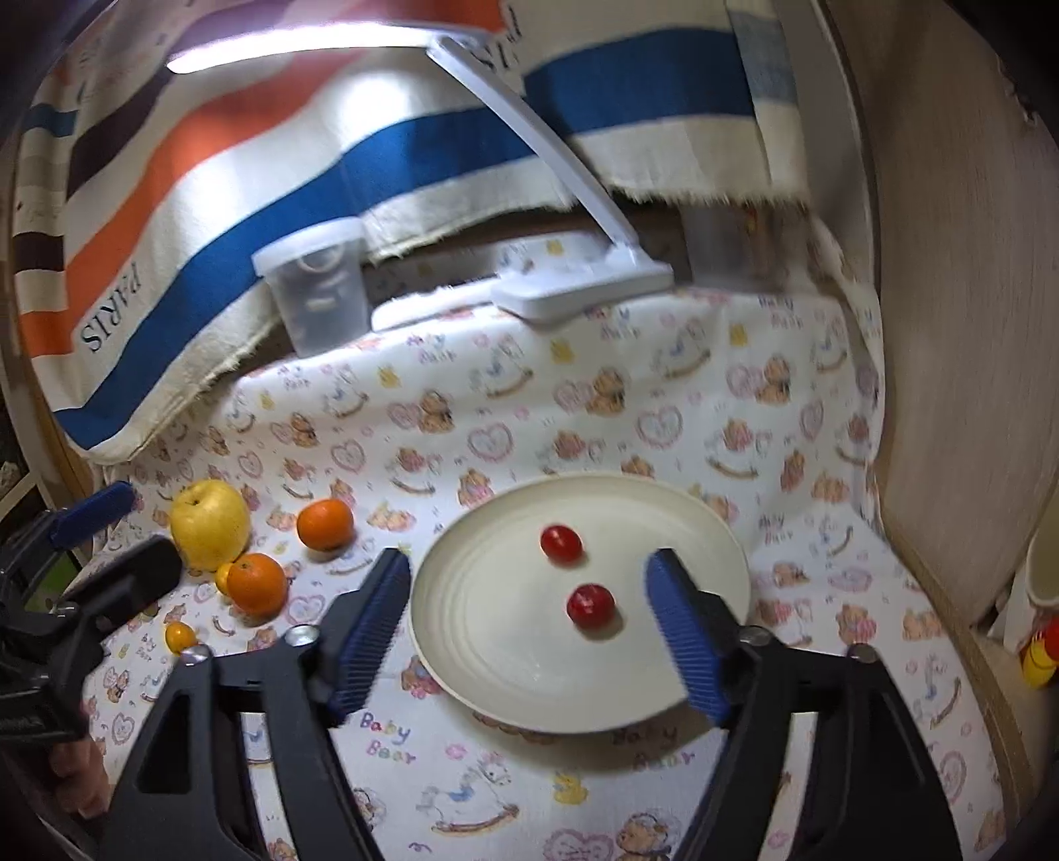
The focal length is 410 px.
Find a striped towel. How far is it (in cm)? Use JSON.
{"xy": [406, 165], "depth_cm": 25.4}
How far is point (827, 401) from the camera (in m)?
0.264
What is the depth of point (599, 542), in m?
0.269
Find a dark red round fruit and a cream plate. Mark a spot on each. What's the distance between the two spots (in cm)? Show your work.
Dark red round fruit: at (590, 608), depth ≈ 20.0 cm
Cream plate: at (494, 632), depth ≈ 21.7 cm
Offset across the image ≈ 5.6 cm
Depth offset = 21.7 - 20.0 = 1.7 cm
Straight-line distance = sqrt(offset across the image^2 + depth offset^2) = sqrt(5.6^2 + 1.7^2) = 5.9 cm
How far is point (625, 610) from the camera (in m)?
0.214
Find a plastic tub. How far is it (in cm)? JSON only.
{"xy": [310, 270], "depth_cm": 27.3}
